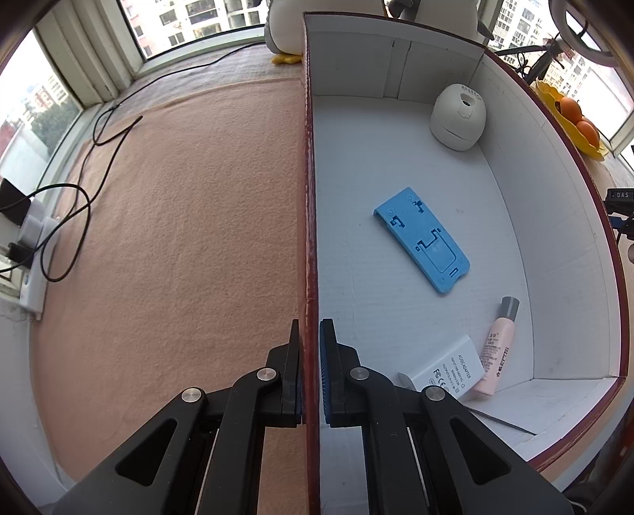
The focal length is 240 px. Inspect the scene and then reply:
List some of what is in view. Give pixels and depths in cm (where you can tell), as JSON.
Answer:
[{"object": "pink tube", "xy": [497, 349], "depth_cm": 12.1}, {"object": "white adapter", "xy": [452, 370], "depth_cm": 11.5}, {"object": "blue phone stand", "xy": [422, 240], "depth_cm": 15.8}, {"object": "white power strip", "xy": [33, 292]}, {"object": "red box", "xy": [310, 198]}]

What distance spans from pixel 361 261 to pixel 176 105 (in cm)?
30.7

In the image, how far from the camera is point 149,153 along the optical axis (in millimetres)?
207

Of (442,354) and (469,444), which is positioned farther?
(442,354)

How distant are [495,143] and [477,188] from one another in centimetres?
5.9

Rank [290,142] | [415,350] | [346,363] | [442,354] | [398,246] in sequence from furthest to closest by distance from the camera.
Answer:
[290,142], [398,246], [415,350], [442,354], [346,363]

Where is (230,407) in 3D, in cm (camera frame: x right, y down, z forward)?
(-2.5, 4.3, 6.1)

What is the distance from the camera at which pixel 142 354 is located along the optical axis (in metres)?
0.143

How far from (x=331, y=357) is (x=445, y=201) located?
0.160 meters

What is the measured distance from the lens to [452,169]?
186mm

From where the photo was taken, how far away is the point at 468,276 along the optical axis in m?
0.156

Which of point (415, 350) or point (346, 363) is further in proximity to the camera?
point (415, 350)

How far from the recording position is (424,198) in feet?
0.579

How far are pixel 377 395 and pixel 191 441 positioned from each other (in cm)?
5.8

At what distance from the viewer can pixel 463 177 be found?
18.4cm

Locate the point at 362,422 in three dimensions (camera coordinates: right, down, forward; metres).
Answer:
(0.016, 0.050, 0.064)

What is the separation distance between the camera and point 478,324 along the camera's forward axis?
14.5cm

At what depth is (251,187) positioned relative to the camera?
18.4 cm
